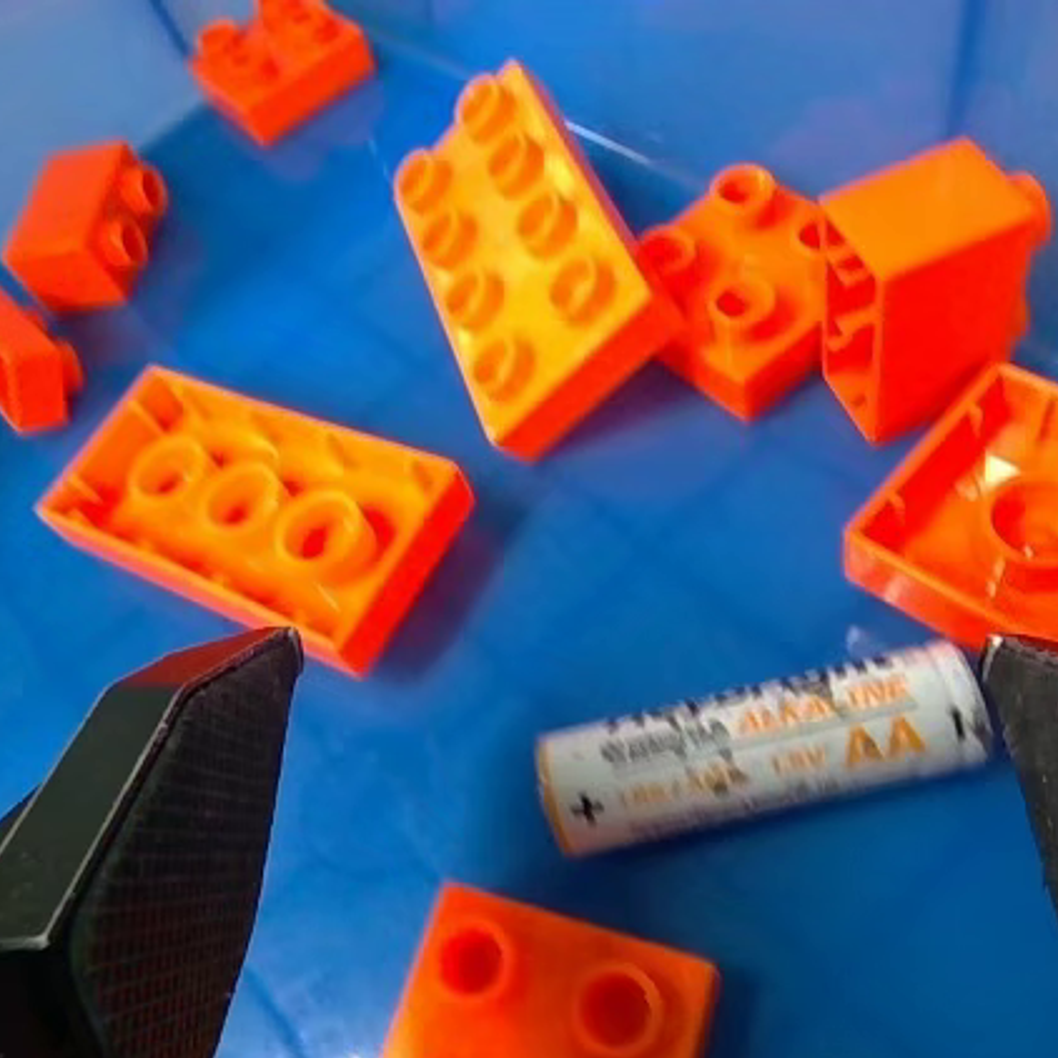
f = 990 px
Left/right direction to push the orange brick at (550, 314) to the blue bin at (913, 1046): right.
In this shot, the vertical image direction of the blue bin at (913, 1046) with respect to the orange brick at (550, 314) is down.
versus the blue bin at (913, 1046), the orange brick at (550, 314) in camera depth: farther
